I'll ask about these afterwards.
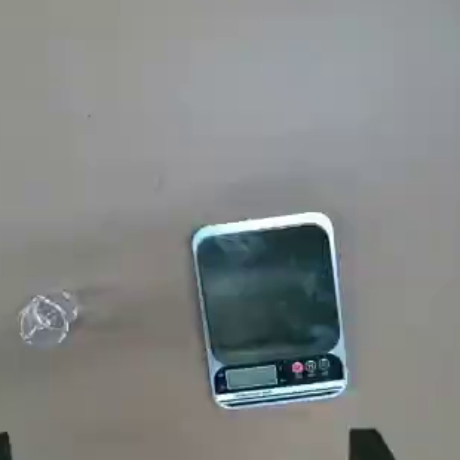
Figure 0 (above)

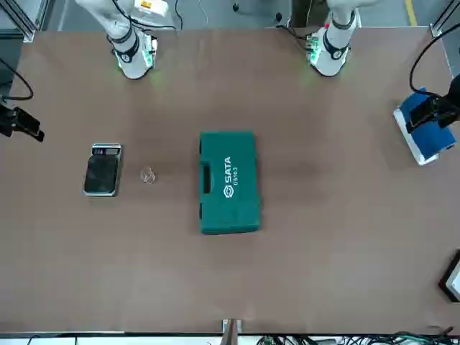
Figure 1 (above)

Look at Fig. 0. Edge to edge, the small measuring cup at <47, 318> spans 61 millimeters.
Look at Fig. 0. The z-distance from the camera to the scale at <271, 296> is 596 millimeters.
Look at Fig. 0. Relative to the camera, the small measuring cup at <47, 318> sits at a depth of 622 millimeters.
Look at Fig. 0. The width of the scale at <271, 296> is 143 millimeters.
